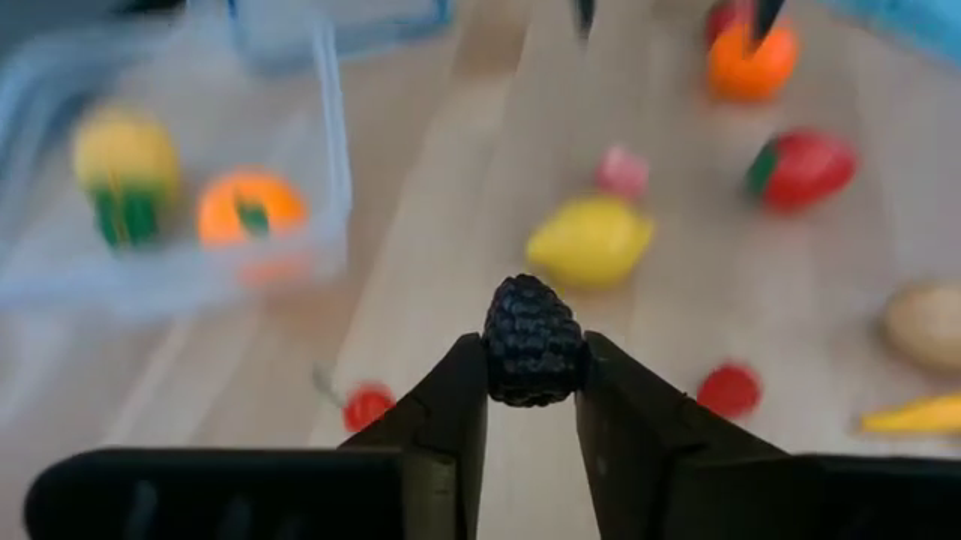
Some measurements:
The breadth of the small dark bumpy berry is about 0.020 meters.
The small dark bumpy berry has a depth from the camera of 0.098 meters.
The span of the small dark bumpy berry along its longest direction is 0.028 meters.
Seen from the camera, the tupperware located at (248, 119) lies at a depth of 0.330 meters.
